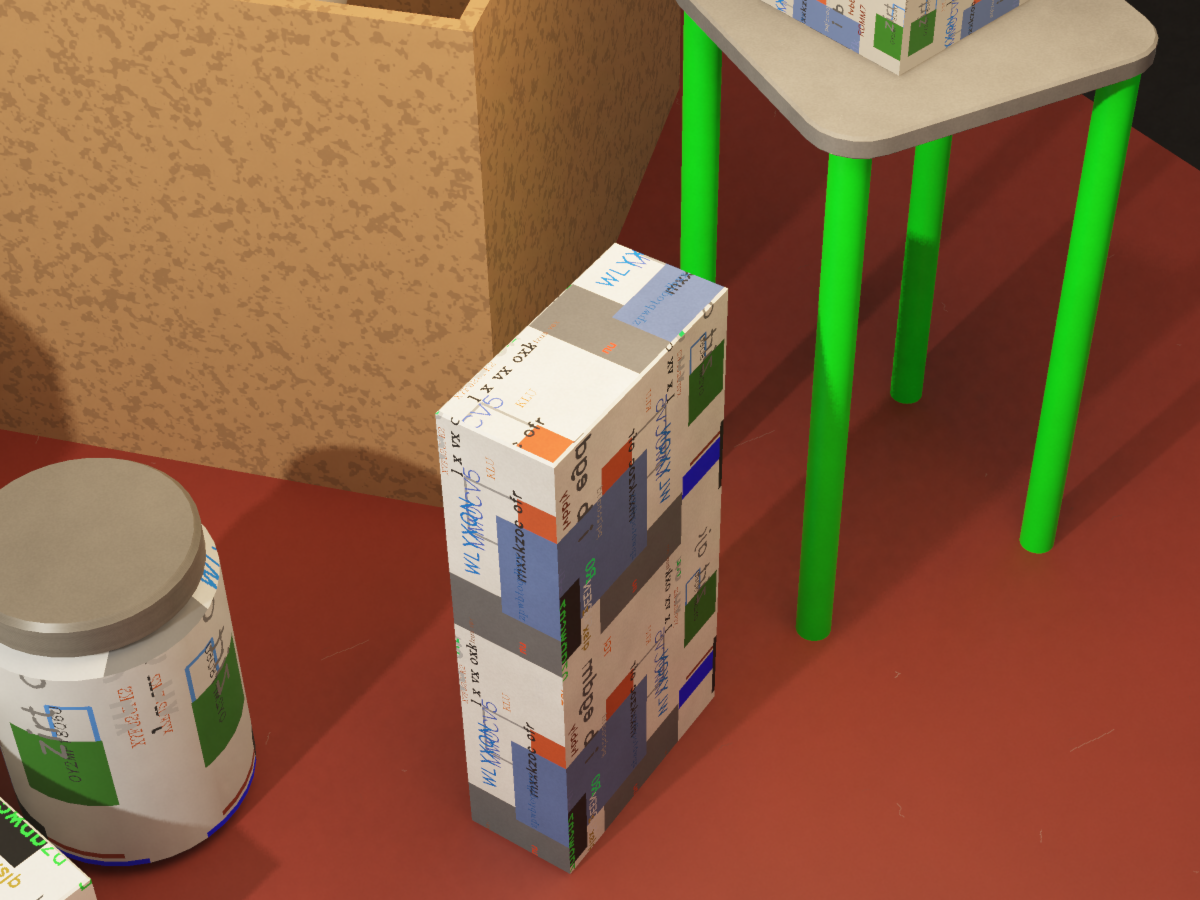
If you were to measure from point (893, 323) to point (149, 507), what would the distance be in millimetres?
367

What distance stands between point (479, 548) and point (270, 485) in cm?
24.1

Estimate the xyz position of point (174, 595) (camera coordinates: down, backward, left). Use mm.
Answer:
(44, -664, 129)

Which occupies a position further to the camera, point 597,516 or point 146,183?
point 146,183

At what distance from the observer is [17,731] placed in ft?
2.251

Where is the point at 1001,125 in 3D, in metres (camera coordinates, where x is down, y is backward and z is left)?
(-0.153, -1.030, -0.189)

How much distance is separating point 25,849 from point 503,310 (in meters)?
0.260

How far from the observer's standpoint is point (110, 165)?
774 mm

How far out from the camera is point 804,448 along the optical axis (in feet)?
2.863

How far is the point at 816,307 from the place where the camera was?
0.936 metres

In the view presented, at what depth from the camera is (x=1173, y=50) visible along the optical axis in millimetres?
2391

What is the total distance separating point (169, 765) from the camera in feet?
2.290

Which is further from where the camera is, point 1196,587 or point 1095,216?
point 1196,587

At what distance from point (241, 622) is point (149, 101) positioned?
19.4 cm

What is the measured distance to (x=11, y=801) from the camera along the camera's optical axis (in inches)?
29.59

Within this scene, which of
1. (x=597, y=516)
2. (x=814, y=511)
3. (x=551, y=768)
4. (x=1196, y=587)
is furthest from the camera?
(x=1196, y=587)

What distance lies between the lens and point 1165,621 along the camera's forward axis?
803 millimetres
